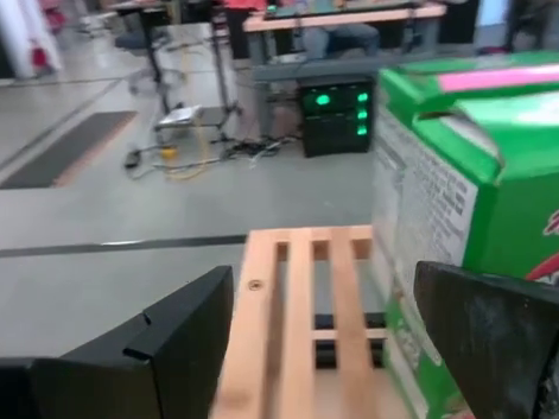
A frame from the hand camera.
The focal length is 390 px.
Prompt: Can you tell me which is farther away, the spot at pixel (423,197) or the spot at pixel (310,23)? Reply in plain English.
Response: The spot at pixel (310,23) sits farther back.

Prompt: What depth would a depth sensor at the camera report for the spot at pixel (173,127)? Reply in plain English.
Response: 8.5 feet, roughly.

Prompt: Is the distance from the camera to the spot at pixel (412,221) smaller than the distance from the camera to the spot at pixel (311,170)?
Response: Yes

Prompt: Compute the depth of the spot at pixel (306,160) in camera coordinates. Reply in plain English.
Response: Close to 7.1 feet.

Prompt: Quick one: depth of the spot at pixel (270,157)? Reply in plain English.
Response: The depth is 7.3 feet.

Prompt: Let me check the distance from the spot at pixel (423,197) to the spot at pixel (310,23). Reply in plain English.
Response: That's roughly 6.3 feet.

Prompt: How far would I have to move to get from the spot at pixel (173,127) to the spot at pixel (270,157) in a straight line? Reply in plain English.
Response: Approximately 2.6 feet.

